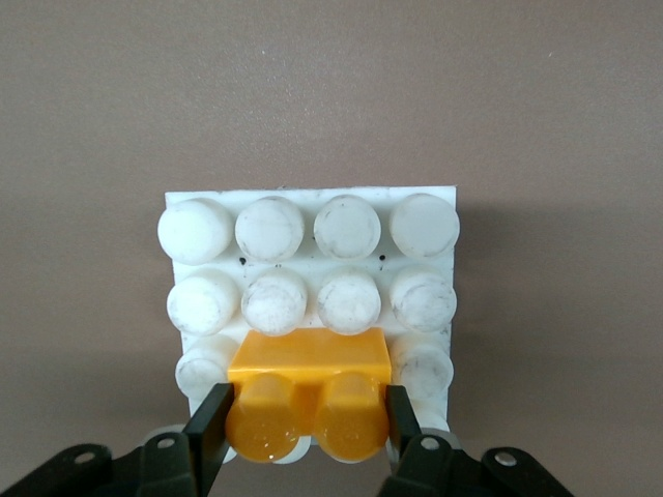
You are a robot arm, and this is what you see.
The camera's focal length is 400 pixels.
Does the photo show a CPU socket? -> No
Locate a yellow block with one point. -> (310,400)
